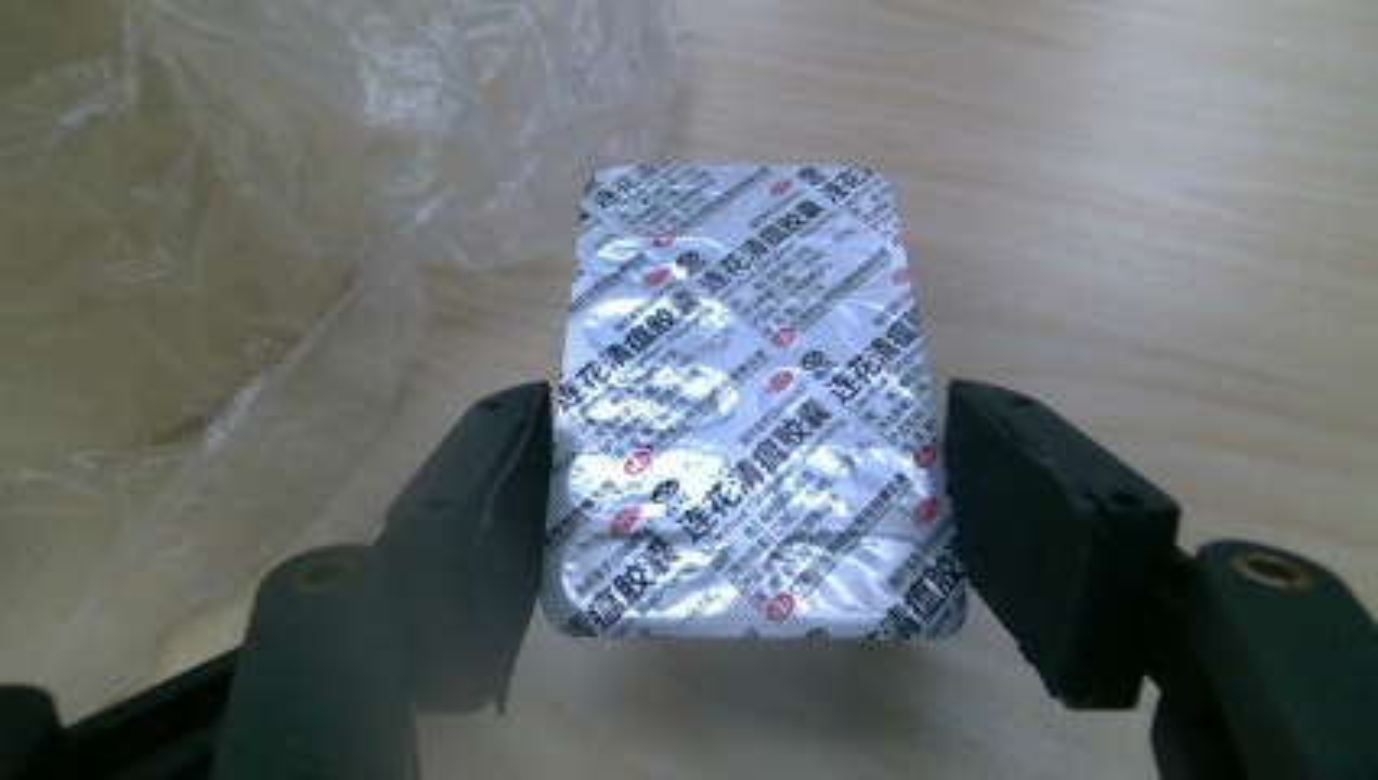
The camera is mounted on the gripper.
What's the depth to the foil blister pack (centimeters)? Reply in plain English.

The range from the camera to the foil blister pack is 9.0 cm.

the foil blister pack, width
[centimeters] Reply in plain English.

Edge to edge, the foil blister pack spans 5.2 cm.

